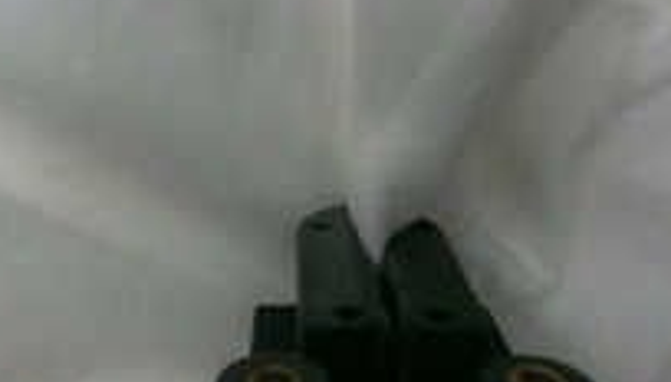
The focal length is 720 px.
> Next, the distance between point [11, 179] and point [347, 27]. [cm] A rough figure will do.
7
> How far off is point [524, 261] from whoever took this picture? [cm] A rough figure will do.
12
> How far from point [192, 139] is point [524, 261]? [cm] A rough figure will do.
6
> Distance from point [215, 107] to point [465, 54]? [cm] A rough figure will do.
4
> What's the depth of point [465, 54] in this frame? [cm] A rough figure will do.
12
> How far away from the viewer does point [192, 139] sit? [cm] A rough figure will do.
13
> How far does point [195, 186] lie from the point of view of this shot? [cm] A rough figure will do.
13
